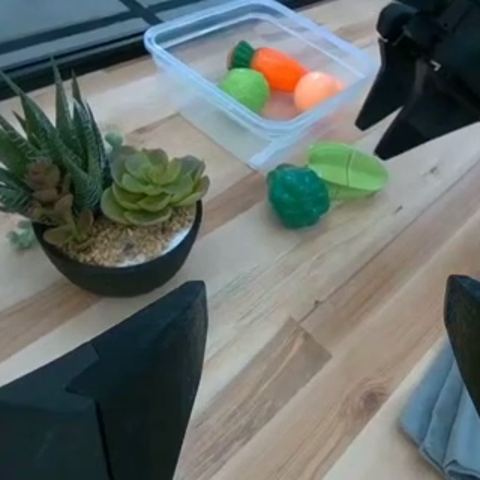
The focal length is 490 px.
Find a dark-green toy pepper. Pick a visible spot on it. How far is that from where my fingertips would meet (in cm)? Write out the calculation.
Where the fingertips would meet: pixel (324, 300), depth ≈ 11.0 cm
Dark-green toy pepper: pixel (299, 200), depth ≈ 37.3 cm
Ahead = object depth − fingertip depth = 37.3 − 11.0 = 26.3 cm
Right of the fingertips ≈ 0.5 cm
Down from the fingertips ≈ -3.0 cm
Total distance = √(ahead² + right² + down²) = √(26.3² + 0.5² + (-3.0)²) = 26.5 cm
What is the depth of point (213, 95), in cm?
38.9
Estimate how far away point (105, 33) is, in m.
2.111
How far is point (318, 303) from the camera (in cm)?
35.5
